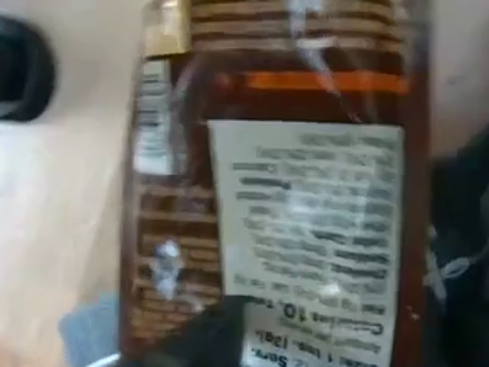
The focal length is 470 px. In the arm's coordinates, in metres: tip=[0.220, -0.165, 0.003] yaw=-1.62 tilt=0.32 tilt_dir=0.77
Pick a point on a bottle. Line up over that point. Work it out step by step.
Bottle: pixel (281, 184)
Spot straight below the gripper: (340, 313)
Offset right in the image ≈ -0.011 m
Offset up in the image ≈ 0.029 m
Image right, in the arm's axes = (cos(yaw), sin(yaw)) = (cos(-1.62), sin(-1.62)) = (-0.049, -0.999)
Image up, in the arm's axes = (-sin(yaw), cos(yaw)) = (0.999, -0.049)
Move = offset right * image right + offset up * image up = -0.011 * (-0.049, -0.999) + 0.029 * (0.999, -0.049) = (0.030, 0.010) m
Target = tip + move = (0.220, -0.165) + (0.030, 0.010) = (0.250, -0.155) m
Distance to move = sqrt(0.030^2 + 0.010^2) = 0.032 m
Lined up to begin with (within 0.02 m)? 0.032 >= 0.02, so no
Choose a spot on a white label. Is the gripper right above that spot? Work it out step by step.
White label: pixel (301, 242)
Spot straight below the gripper: (340, 313)
Offset right in the image ≈ -0.007 m
Offset up in the image ≈ 0.018 m
Image right, in the arm's axes = (cos(yaw), sin(yaw)) = (cos(-1.62), sin(-1.62)) = (-0.049, -0.999)
Image up, in the arm's axes = (-sin(yaw), cos(yaw)) = (0.999, -0.049)
Move = offset right * image right + offset up * image up = -0.007 * (-0.049, -0.999) + 0.018 * (0.999, -0.049) = (0.018, 0.006) m
Target = tip + move = (0.220, -0.165) + (0.018, 0.006) = (0.238, -0.159) m
Distance to move = sqrt(0.018^2 + 0.006^2) = 0.019 m
Lined up (within 0.02 m)? 0.019 < 0.02, so yes
